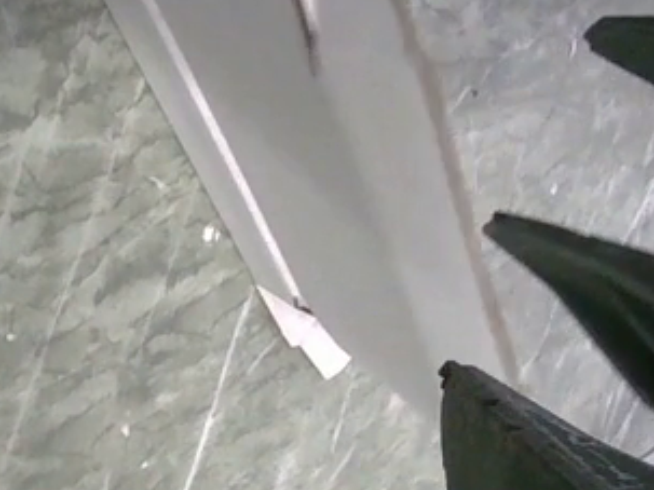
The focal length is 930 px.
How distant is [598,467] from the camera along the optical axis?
101 millimetres

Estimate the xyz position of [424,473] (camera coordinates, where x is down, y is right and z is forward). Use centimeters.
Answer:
(10.8, 4.4, 44.6)

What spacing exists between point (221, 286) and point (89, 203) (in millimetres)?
64

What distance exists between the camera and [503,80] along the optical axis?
1.349 feet

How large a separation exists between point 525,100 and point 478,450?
0.320 metres

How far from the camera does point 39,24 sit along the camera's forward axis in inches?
9.35

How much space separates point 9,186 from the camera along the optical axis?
0.794 feet

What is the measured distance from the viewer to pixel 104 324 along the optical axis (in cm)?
27.8

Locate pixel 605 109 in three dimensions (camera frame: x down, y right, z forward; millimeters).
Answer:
(-68, 138, 489)

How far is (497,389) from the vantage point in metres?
0.129

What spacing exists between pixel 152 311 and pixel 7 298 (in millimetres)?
53

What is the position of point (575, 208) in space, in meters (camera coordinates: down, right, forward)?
(-0.018, 0.124, 0.492)

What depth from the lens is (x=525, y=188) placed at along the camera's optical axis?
0.449 metres

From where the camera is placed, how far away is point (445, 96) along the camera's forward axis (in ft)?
1.254

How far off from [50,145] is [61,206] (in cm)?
1.8

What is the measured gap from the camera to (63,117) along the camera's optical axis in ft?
0.818
